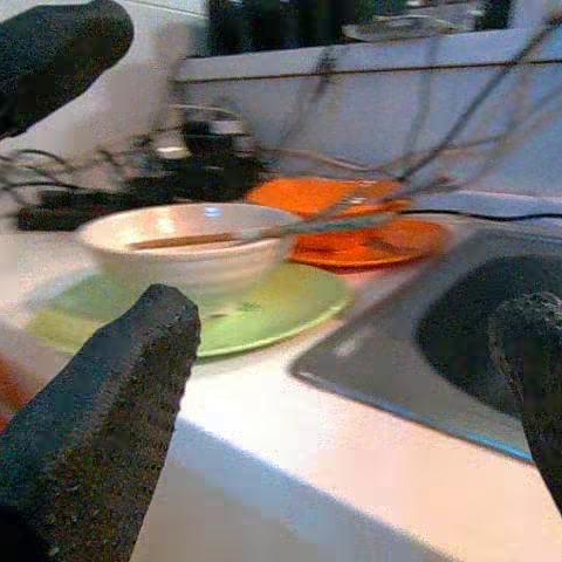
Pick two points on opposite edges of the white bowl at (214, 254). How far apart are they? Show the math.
Actual span ≈ 13.0 cm
Opposite edges: (93, 254), (287, 254)
Span in the image = 287 − 93 = 194 px
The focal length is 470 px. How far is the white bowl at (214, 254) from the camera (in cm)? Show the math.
Distance from the camera = focal length × actual span / span in the image = 470 × 13.0 / 194 = 31.5 cm
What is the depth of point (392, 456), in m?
0.220
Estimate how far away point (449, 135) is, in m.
0.621
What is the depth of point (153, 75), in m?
0.864
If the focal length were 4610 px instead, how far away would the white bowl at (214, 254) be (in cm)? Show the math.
Distance from the camera = focal length × actual span / span in the image = 4610 × 13.0 / 194 = 308.9 cm
